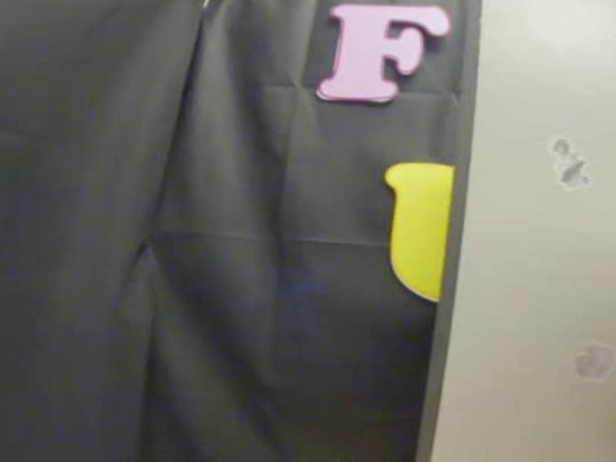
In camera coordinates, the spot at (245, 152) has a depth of 118.9 cm.
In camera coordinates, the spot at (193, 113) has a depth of 124.8 cm.
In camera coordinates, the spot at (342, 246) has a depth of 111.4 cm.
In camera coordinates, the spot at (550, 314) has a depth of 47.0 cm.
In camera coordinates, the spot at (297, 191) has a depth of 115.5 cm.
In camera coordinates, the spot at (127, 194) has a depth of 113.8 cm.
